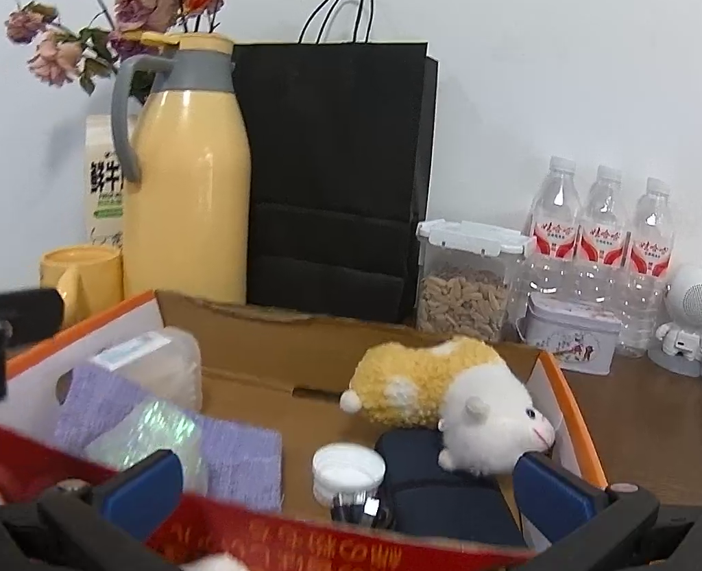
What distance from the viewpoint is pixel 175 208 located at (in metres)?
0.48

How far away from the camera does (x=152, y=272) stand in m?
0.49

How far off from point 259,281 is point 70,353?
330mm

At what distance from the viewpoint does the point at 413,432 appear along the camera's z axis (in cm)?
31.2

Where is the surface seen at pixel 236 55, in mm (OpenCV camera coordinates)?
(-140, -289, 580)

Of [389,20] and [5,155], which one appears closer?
[389,20]

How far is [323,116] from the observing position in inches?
22.18

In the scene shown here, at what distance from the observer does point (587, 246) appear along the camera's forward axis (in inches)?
22.14

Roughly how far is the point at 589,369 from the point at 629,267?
142 millimetres

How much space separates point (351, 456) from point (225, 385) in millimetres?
165

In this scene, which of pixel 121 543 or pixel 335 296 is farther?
pixel 335 296

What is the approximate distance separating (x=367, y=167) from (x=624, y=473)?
15.72 inches

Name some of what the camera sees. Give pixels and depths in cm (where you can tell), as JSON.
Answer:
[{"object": "white-capped jar", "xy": [347, 471], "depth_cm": 26.6}, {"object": "yellow-and-white plush toy", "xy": [452, 388], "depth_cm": 28.8}, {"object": "open cardboard box", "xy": [569, 388]}, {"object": "clear plastic container", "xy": [158, 361]}, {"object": "iridescent ball", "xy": [151, 429], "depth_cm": 22.9}, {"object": "purple cloth", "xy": [240, 450], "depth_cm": 28.3}]

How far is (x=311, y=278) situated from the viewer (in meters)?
0.60

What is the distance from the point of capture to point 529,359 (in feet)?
1.20

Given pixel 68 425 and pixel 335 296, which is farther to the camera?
pixel 335 296

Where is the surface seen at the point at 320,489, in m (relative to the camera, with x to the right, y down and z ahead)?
(-0.017, 0.111, 0.263)

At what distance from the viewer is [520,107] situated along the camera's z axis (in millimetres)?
593
